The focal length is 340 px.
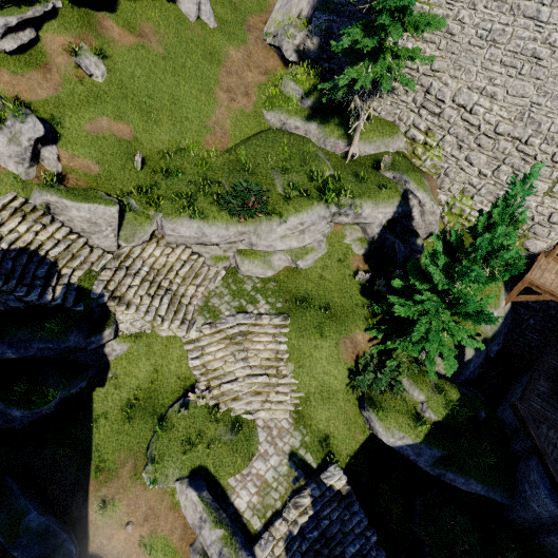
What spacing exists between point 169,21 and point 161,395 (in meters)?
17.5

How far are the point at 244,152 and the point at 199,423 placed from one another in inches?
470

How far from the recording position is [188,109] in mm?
16494

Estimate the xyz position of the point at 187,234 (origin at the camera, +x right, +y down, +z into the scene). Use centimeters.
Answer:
(-373, -176, 1367)

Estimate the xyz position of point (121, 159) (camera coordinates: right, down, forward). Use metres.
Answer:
(-6.67, -5.01, 14.40)

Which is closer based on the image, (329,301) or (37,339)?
(37,339)

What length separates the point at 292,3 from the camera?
18.9m

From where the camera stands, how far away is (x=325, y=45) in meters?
18.1

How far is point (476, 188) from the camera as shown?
54.1 ft

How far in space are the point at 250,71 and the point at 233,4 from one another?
15.1 ft

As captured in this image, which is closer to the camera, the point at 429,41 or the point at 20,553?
the point at 20,553

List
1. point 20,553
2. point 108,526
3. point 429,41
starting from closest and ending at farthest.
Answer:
point 20,553 → point 108,526 → point 429,41

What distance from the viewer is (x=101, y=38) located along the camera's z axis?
14863 mm

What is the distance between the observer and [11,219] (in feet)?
38.3

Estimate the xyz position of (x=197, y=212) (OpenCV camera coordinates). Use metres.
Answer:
(-3.30, -2.65, 13.70)

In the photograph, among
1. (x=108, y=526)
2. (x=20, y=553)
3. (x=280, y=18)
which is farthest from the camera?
(x=280, y=18)

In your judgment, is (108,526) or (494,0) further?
(494,0)

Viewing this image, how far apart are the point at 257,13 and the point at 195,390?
21557mm

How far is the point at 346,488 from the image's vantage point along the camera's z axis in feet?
38.7

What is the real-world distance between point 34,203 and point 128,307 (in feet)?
16.7

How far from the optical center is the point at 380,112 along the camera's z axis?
17671mm

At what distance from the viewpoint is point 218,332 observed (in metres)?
13.3

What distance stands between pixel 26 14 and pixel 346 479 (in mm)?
20482
